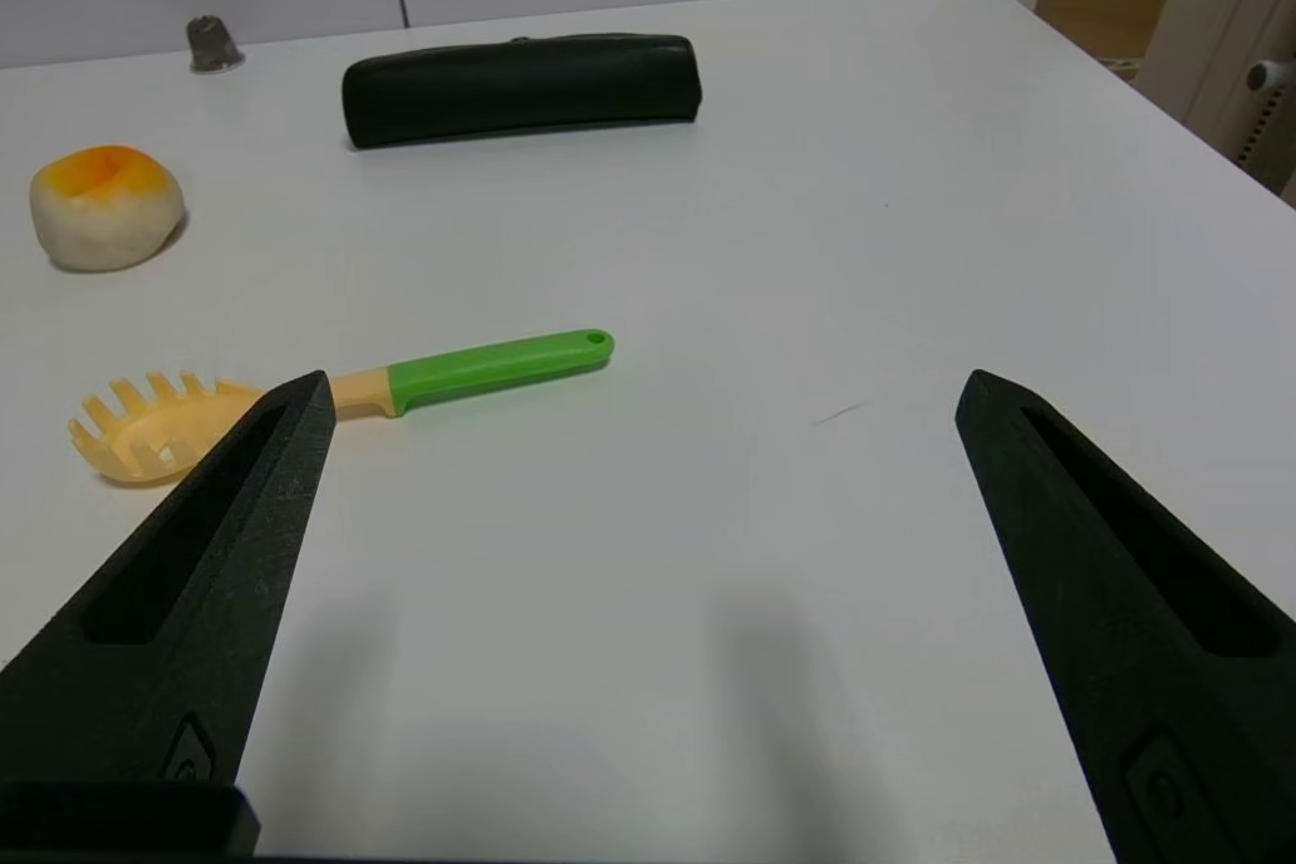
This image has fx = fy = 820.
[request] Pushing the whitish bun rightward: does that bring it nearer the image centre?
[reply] Yes
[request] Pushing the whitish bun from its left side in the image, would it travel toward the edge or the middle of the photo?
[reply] The middle
